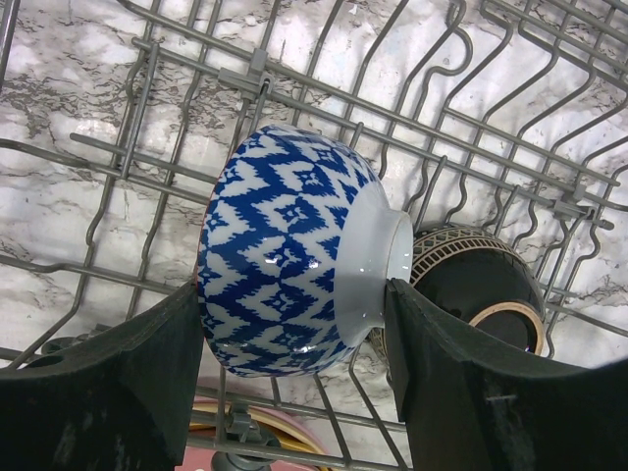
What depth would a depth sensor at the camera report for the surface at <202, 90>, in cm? Estimated at 21.3 centimetres.
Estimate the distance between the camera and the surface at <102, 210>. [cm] About 21.3 centimetres from the camera.
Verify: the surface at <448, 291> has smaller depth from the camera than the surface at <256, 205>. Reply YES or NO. NO
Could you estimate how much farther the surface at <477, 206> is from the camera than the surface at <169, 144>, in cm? About 4.7 centimetres.
